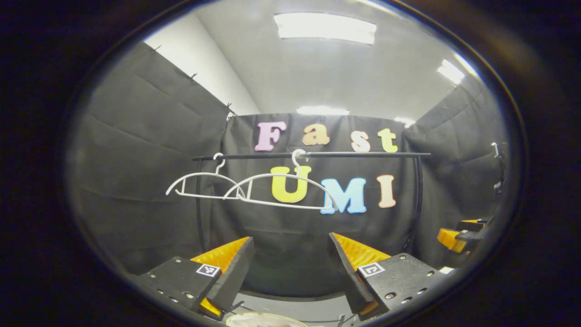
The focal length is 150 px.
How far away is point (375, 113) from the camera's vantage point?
2.673 m

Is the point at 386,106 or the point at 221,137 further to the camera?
the point at 386,106

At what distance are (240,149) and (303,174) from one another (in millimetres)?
615

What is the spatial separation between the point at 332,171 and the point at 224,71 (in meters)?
2.276

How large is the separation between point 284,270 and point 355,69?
10.429 feet

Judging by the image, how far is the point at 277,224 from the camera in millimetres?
992

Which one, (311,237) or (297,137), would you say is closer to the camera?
(311,237)

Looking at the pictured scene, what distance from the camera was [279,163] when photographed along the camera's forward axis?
1.167 metres

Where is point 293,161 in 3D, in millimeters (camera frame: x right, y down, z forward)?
(12, -13, 440)

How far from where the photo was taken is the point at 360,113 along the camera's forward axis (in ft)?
9.226

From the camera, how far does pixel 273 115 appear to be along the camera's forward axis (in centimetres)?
133.3

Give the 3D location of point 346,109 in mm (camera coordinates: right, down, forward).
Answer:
(1248, -1399, 2802)

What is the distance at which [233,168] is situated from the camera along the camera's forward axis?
3.753ft

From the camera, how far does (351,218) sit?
913mm

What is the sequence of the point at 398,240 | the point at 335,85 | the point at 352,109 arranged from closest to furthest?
the point at 398,240 → the point at 335,85 → the point at 352,109

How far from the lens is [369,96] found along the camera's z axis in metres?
2.247

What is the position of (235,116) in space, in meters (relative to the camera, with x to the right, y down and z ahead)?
(-0.562, -0.576, 1.343)

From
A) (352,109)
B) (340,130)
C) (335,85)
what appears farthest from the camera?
(352,109)

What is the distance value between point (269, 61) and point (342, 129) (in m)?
1.952

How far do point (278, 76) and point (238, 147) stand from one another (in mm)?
1940

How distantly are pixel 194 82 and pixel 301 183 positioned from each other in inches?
53.36

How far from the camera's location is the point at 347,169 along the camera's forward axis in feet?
3.397

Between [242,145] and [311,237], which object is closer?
[311,237]
